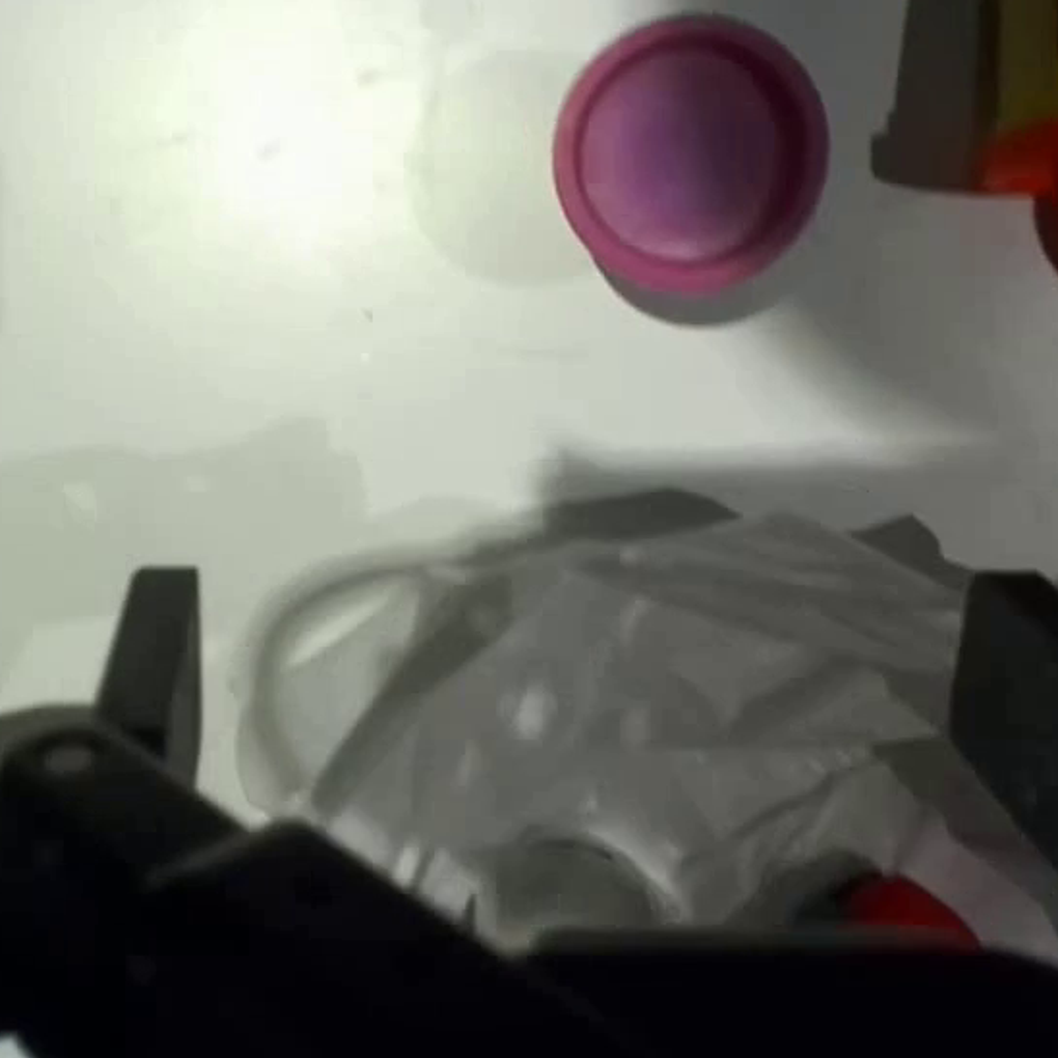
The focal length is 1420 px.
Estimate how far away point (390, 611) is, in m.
0.342
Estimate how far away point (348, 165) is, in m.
0.333
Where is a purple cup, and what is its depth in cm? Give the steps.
Pixel: (692, 118)
Edge pixels: (691, 16), (691, 294)
Span in the image = 294 − 16 = 278 px
Actual span ≈ 5.2 cm
Depth = focal length × actual span ÷ span in the image = 1420 × 5.2 ÷ 278 = 26.6 cm
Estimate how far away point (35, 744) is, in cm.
11.6
